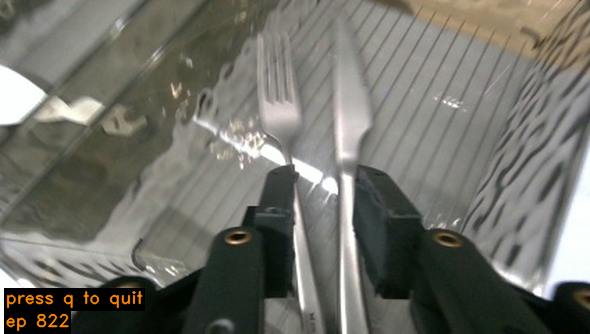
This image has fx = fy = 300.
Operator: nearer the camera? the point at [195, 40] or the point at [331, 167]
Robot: the point at [195, 40]
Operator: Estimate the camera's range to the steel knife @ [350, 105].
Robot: 18.9 cm
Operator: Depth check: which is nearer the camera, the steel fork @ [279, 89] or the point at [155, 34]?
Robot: the point at [155, 34]
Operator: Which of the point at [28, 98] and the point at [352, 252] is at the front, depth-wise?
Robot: the point at [352, 252]
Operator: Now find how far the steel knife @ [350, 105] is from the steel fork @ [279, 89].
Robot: 4.6 cm
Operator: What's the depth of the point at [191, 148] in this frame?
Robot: 18.1 cm
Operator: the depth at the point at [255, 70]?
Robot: 20.4 cm
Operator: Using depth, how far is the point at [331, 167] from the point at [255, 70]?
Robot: 8.5 cm
